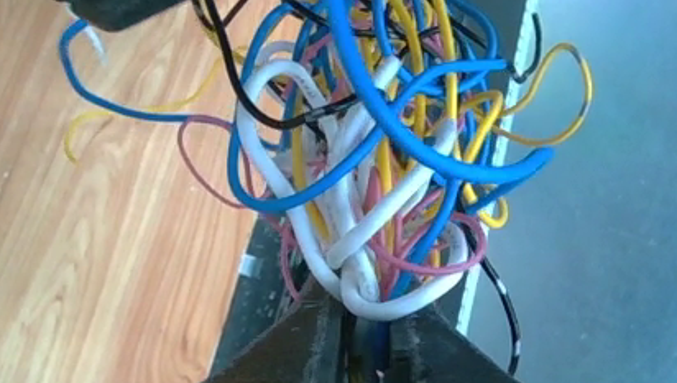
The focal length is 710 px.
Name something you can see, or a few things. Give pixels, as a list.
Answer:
- cables (386, 135)

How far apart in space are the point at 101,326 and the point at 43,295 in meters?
0.029

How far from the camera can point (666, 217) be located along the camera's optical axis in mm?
615

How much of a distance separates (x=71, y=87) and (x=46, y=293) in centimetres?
8.9

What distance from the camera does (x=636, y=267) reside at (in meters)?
0.580

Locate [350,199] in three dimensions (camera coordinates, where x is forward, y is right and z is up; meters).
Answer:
(0.119, 0.002, -0.001)

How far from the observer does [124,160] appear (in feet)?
1.076

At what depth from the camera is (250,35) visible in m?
0.370

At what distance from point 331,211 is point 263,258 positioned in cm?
26.0

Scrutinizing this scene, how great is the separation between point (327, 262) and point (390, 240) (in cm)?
1.2

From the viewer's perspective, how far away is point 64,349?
1.011 ft

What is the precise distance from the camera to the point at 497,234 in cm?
47.3

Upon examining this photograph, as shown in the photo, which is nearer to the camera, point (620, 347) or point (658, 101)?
point (620, 347)

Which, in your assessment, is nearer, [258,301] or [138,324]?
[138,324]

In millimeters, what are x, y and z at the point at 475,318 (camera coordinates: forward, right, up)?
(456, 89, -82)

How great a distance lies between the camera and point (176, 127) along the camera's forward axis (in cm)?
34.5

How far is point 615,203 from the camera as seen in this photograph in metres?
0.565
